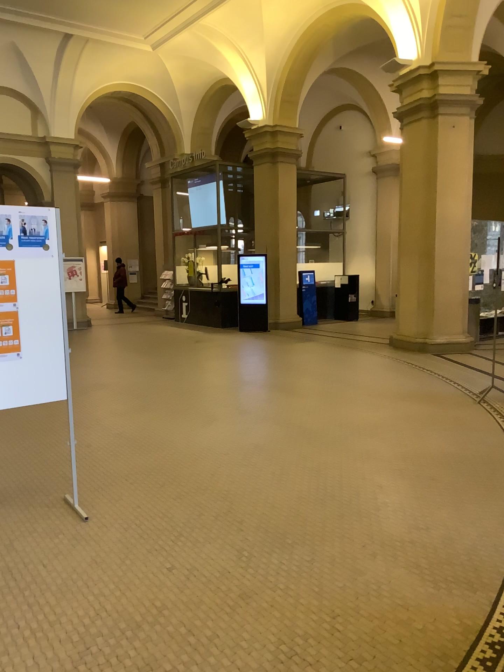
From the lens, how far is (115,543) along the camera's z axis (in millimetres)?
3139

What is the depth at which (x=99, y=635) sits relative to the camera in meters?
2.37

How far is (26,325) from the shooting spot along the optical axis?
3.37 m

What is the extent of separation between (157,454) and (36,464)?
36.7 inches

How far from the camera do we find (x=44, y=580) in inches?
110

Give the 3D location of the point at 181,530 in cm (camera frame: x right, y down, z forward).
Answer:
(-41, 119, 329)

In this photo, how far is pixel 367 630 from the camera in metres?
2.38

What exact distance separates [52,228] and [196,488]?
1993 mm

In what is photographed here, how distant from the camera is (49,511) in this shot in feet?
11.6

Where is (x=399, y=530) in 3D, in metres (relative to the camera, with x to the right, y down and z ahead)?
(0.86, 1.18, 3.24)

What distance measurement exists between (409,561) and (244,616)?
38.0 inches

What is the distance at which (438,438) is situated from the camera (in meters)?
4.82

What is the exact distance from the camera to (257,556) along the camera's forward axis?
298 cm

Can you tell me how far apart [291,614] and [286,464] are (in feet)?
6.10

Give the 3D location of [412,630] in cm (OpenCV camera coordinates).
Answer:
(69, 129, 238)

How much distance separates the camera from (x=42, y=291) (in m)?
3.39
